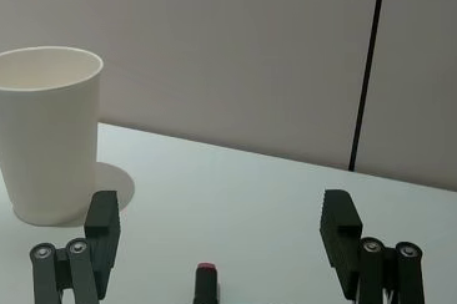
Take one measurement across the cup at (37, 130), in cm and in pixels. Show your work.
Real size: about 13.3 cm
Opposite edges: (37, 47), (37, 224)
Size in pixels = 224 - 47 = 177 px
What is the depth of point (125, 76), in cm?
49.0
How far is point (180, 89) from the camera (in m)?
0.473
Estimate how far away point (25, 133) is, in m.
0.319
